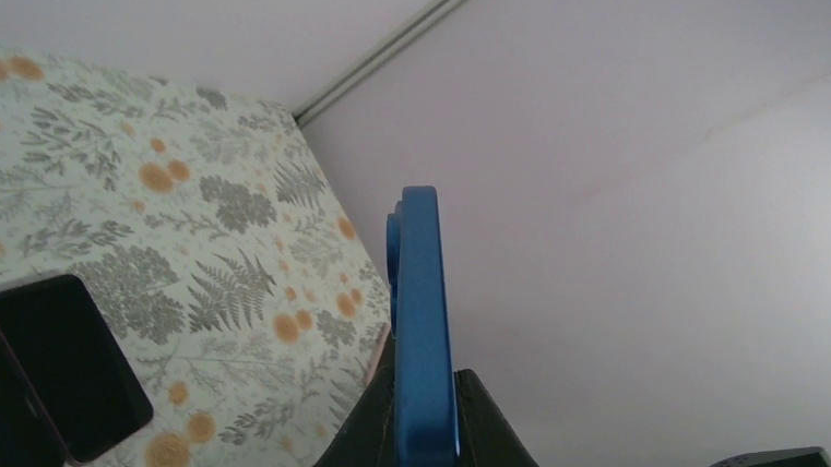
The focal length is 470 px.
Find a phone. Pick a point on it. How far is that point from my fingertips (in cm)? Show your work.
Where the fingertips would meet: at (428, 392), depth ~ 9.5 cm
Phone: at (91, 396), depth ~ 37.1 cm
Ahead = object depth - fingertip depth = 37.1 - 9.5 = 27.6 cm
Right of the fingertips ~ -26.2 cm
Down from the fingertips ~ 10.5 cm
Straight-line distance = sqrt(ahead**2 + right**2 + down**2) = sqrt(27.6**2 + (-26.2)**2 + 10.5**2) = 39.5 cm
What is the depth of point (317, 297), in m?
0.691
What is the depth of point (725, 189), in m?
0.727
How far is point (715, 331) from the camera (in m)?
0.753
